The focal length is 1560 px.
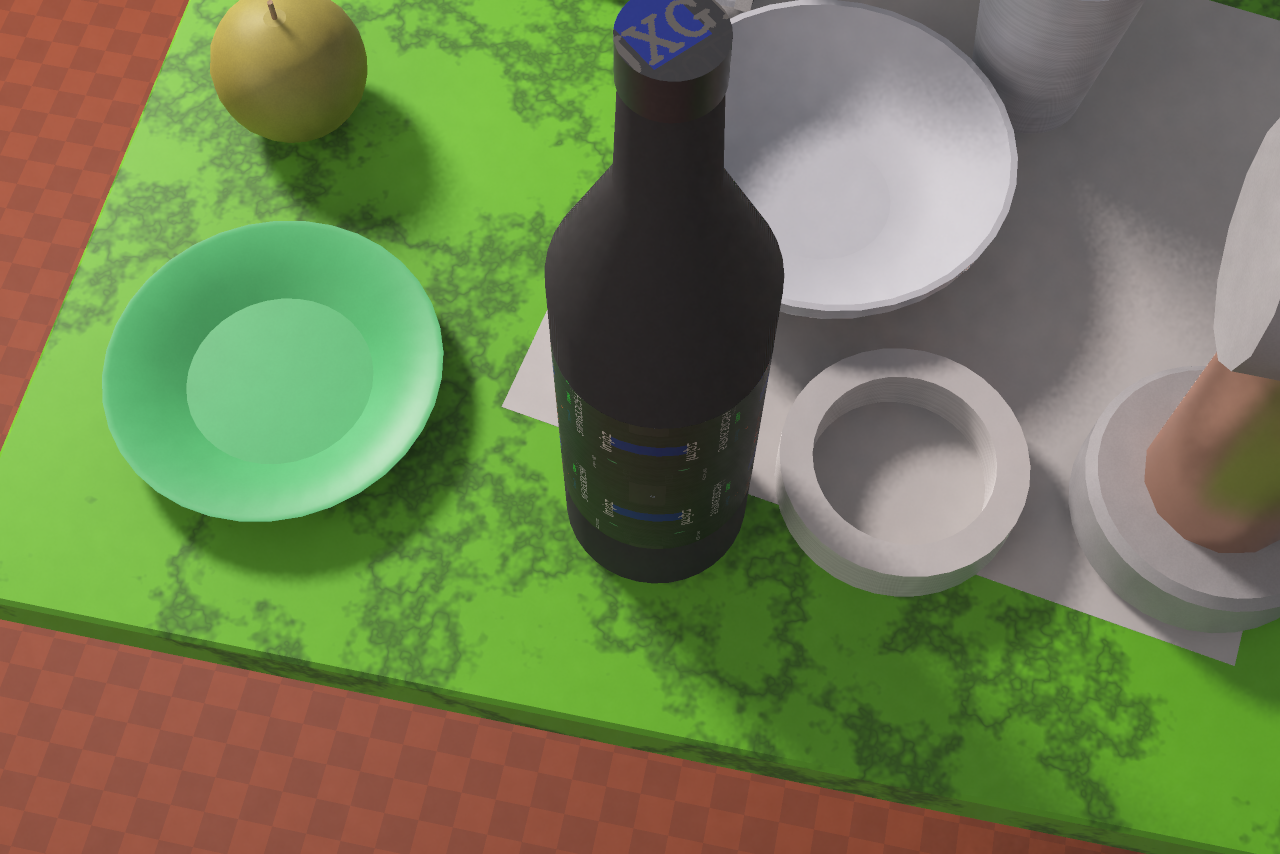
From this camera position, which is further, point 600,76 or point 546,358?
point 600,76

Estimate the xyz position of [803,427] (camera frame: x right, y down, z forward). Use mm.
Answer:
(68, 0, 650)

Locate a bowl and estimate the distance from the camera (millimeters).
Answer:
(865,153), 733 millimeters

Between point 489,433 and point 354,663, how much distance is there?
11.4 centimetres

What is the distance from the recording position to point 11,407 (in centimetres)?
164.6

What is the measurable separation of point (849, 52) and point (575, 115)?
5.23 inches

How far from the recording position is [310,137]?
0.717m

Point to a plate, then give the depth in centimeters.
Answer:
(272, 371), 68.3 centimeters

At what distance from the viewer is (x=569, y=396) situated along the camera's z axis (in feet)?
1.725

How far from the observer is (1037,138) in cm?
74.2

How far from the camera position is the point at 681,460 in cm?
53.5

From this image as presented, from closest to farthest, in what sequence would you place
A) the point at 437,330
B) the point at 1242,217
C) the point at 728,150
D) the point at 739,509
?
the point at 1242,217 < the point at 739,509 < the point at 437,330 < the point at 728,150

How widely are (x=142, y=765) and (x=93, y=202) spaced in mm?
651

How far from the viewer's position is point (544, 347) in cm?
69.3

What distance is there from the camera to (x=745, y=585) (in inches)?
25.43

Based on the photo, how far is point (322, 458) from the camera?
66.3 centimetres

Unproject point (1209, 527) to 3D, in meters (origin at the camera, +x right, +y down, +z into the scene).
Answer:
(0.220, 0.039, 0.602)

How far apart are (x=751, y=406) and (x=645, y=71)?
0.558 ft

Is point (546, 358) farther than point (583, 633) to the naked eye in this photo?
Yes
